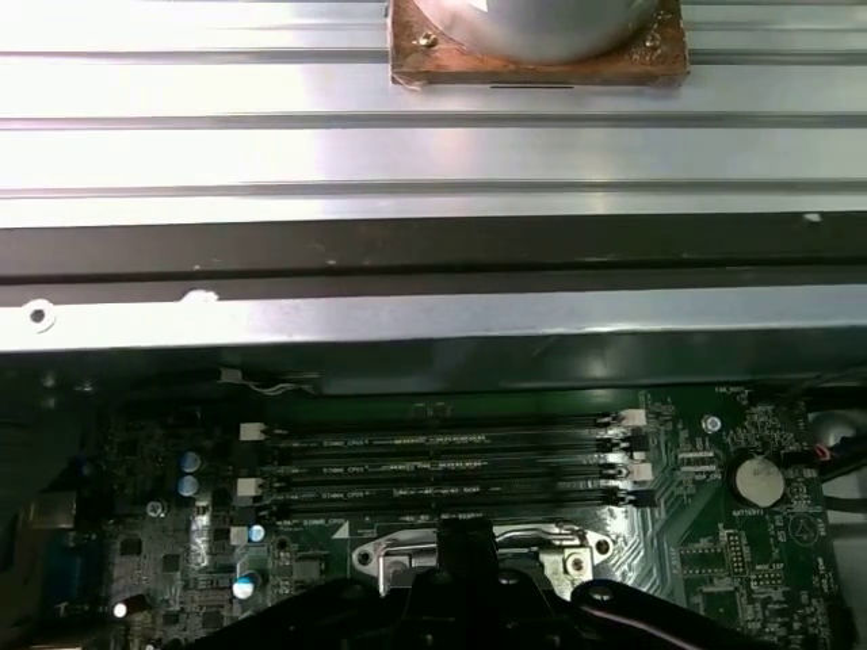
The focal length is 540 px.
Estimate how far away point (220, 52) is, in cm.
28.3
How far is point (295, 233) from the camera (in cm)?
7.9
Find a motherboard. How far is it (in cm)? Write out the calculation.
Pixel: (675, 493)
Edge pixels: (111, 517), (825, 517)
Span in the image = 825 - 111 = 714 px
True span ~ 28.9 cm
Depth = focal length * true span / span in the image = 540 * 28.9 / 714 = 21.9 cm
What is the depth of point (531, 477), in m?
0.22
